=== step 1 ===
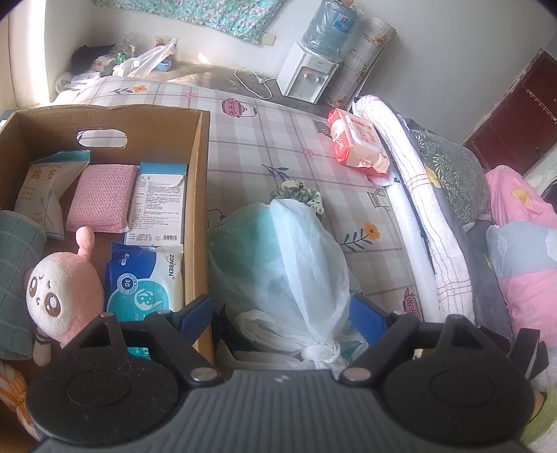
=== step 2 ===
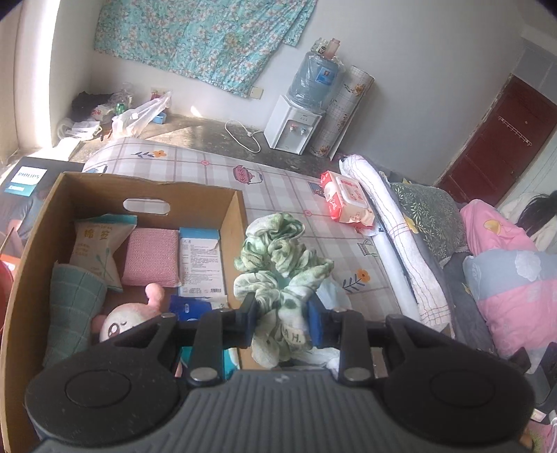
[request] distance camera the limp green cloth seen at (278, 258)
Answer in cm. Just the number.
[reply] 14
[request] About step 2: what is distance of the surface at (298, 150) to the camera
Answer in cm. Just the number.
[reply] 180
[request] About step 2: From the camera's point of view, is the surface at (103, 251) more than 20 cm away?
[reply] yep
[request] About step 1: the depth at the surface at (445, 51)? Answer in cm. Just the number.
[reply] 130
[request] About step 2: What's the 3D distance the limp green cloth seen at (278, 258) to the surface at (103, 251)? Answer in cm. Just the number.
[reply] 29
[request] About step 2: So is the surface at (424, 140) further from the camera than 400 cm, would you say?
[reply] nope
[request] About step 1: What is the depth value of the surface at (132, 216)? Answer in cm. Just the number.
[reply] 26
